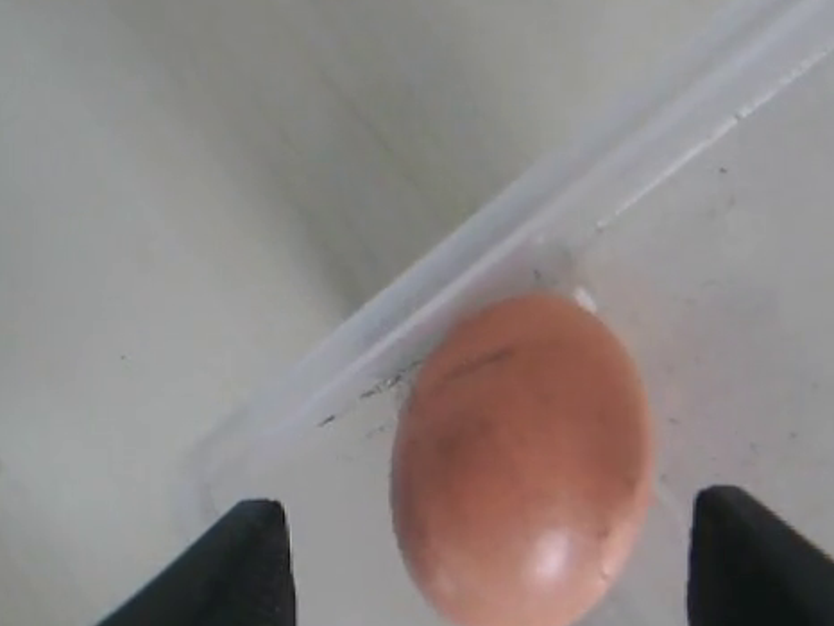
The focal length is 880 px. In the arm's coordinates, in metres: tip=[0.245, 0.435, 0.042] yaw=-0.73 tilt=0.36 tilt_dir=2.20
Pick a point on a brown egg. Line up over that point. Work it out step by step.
Brown egg: pixel (521, 456)
Spot straight below the gripper: (507, 532)
Error right in the image: about 0.001 m
Error up in the image: about 0.011 m
Image right, in the arm's axes = (cos(yaw), sin(yaw)) = (cos(-0.73), sin(-0.73)) = (0.745, -0.667)
Image up, in the arm's axes = (-sin(yaw), cos(yaw)) = (0.667, 0.745)
Move = error right * image right + error up * image up = 0.001 * (0.745, -0.667) + 0.011 * (0.667, 0.745) = (0.008, 0.008) m
Target = tip + move = (0.245, 0.435) + (0.008, 0.008) = (0.253, 0.443) m
Distance to move = sqrt(0.008^2 + 0.008^2) = 0.011 m
Lined up before the move (within 0.02 m)? 0.011 < 0.02, so yes
